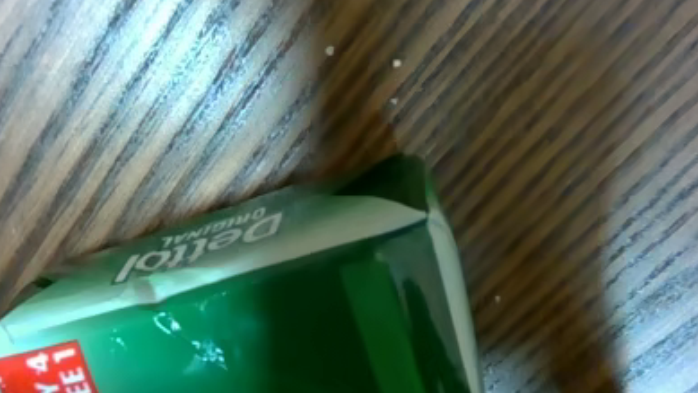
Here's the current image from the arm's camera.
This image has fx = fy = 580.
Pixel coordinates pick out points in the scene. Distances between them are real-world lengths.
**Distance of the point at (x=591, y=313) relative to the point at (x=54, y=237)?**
It's about 8.0 centimeters.

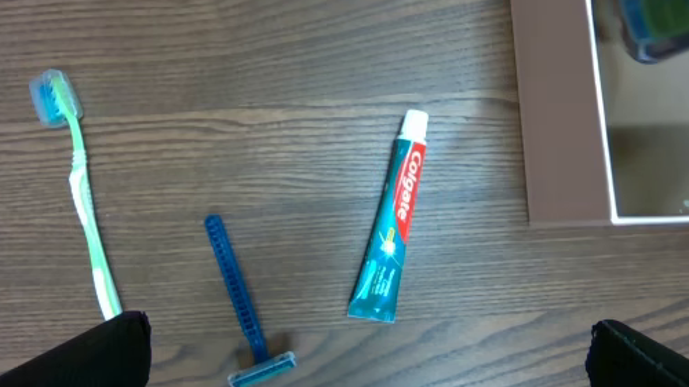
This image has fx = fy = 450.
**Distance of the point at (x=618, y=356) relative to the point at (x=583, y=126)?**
It's about 18.1 centimeters.

